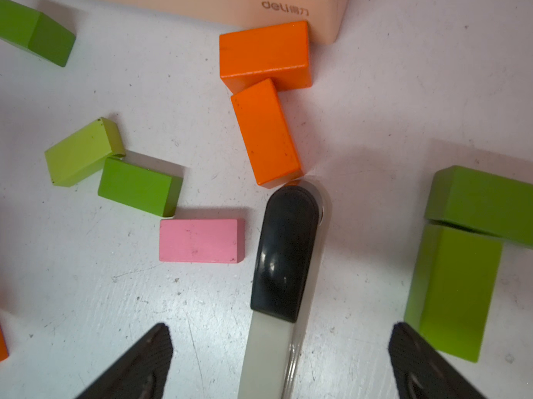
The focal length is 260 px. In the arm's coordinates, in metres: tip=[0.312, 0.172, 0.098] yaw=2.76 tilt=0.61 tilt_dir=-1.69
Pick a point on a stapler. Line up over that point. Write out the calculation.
Stapler: at (286, 248)
Spot straight below the gripper: (298, 307)
Error right in the picture ≈ -0.006 m
Error up in the picture ≈ 0.028 m
Picture right, in the arm's axes = (cos(yaw), sin(yaw)) = (cos(2.76), sin(2.76)) = (-0.928, 0.372)
Picture up, in the arm's axes = (-sin(yaw), cos(yaw)) = (-0.372, -0.928)
Move = error right × picture right + error up × picture up = -0.006 × (-0.928, 0.372) + 0.028 × (-0.372, -0.928) = (-0.005, -0.028) m
New position = tip + move = (0.312, 0.172) + (-0.005, -0.028) = (0.307, 0.144) m
Distance to move = √((-0.005)² + (-0.028)²) = 0.028 m
Lined up to begin with (within 0.02 m)? 0.028 ≥ 0.02, so no
